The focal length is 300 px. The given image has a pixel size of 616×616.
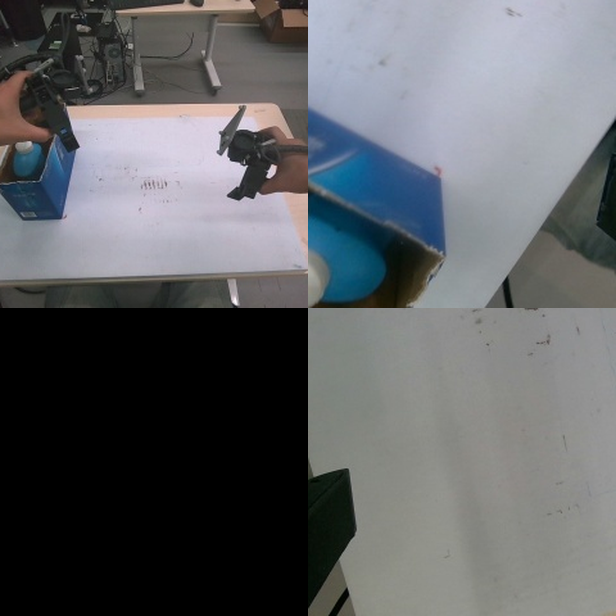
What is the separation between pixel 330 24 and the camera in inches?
11.89

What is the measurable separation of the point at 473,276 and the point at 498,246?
52 millimetres

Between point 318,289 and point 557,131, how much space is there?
0.286 m

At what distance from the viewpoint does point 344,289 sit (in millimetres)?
198

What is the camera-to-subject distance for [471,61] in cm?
32.8

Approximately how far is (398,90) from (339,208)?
0.170 meters

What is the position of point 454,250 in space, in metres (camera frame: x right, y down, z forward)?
(-0.011, 0.120, 0.377)

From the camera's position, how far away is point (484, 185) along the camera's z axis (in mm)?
362

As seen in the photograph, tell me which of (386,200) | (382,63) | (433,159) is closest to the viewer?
(386,200)

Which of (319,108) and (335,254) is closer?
(335,254)

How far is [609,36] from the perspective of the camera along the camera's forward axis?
338mm

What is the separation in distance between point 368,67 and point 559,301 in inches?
46.74

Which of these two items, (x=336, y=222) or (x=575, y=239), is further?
(x=575, y=239)

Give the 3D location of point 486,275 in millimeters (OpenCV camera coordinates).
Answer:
(29, 154, 390)

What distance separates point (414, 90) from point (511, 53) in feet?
0.366

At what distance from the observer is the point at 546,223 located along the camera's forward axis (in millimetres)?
514

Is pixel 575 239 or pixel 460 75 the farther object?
pixel 575 239

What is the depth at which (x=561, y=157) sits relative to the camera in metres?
0.364

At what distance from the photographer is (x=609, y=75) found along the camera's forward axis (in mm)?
348

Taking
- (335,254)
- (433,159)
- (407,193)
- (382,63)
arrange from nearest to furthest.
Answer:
(335,254) < (407,193) < (382,63) < (433,159)

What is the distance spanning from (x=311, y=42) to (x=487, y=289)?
36.4 centimetres

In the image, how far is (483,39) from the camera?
324mm

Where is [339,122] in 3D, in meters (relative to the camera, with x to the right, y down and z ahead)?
(-0.139, -0.035, 0.326)
